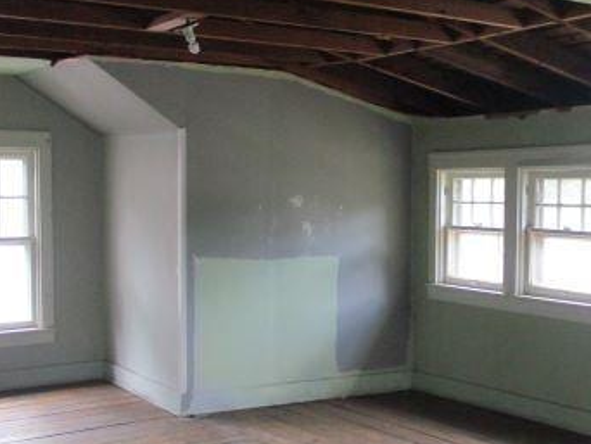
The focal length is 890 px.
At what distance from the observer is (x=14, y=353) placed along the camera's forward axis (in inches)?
307

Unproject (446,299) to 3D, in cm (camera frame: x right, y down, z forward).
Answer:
(128, 66, 744)

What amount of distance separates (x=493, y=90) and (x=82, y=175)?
363 centimetres

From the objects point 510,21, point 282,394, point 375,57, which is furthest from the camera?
point 282,394

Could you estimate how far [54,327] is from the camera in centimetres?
793

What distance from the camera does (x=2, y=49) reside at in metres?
6.46

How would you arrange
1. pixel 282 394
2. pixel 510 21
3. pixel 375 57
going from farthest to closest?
pixel 282 394 → pixel 375 57 → pixel 510 21

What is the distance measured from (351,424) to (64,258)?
2.99 metres

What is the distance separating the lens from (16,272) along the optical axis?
783 centimetres

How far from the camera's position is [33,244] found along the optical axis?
7848 millimetres

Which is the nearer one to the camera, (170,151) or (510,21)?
(510,21)

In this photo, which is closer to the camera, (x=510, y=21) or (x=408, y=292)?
(x=510, y=21)

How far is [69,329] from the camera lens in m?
8.00

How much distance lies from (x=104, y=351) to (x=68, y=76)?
2.53 m

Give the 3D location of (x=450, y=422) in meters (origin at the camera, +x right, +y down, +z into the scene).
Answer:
(1.16, 1.51, 6.59)

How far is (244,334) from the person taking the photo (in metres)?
7.02

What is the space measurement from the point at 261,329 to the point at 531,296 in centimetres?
213

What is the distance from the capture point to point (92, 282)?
318 inches

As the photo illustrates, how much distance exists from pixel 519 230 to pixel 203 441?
2813mm

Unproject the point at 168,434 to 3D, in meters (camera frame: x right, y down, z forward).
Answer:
(-0.88, 1.49, 6.34)

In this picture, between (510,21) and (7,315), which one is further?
(7,315)

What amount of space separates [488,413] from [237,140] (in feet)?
9.47

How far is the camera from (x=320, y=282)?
7.35 meters
